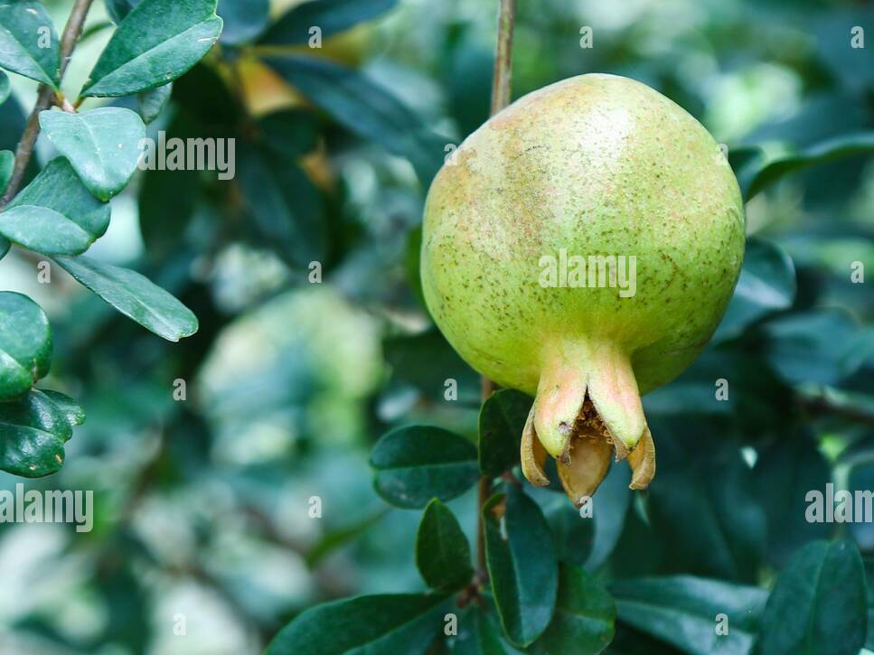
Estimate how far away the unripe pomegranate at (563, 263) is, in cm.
59.9
